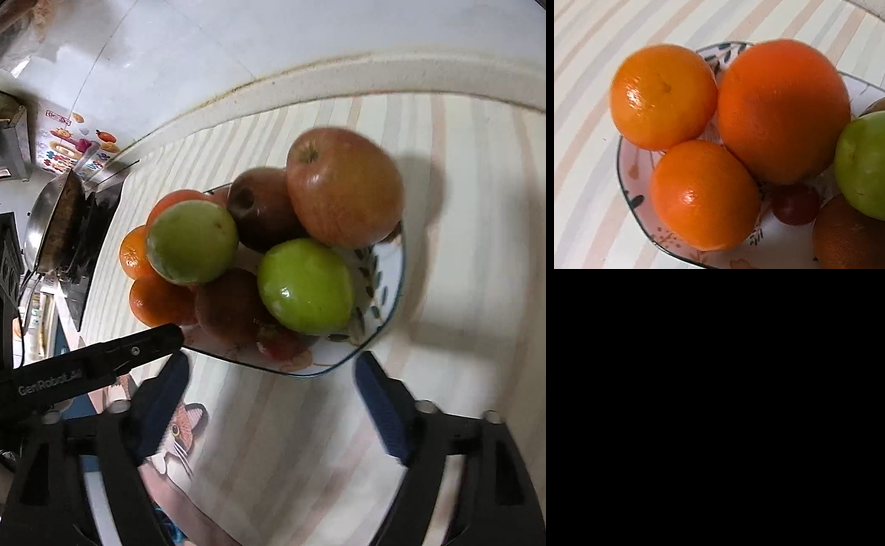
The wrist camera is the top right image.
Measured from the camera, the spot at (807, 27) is twenty-five centimetres away.
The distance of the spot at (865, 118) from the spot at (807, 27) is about seventeen centimetres.
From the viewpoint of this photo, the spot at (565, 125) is twenty-two centimetres away.
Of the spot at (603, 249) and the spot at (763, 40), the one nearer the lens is the spot at (603, 249).
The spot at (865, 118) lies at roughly eleven centimetres from the camera.
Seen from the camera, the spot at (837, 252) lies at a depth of thirteen centimetres.
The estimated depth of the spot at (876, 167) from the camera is ten centimetres.
